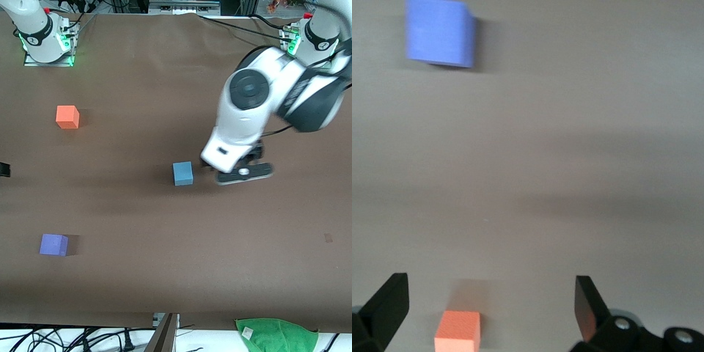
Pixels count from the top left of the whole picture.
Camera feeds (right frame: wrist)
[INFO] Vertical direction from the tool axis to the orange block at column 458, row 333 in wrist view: Down.
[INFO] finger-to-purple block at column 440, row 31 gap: 27cm.
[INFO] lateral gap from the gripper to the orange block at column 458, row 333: Left 7cm.
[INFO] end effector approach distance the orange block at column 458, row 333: 25cm.
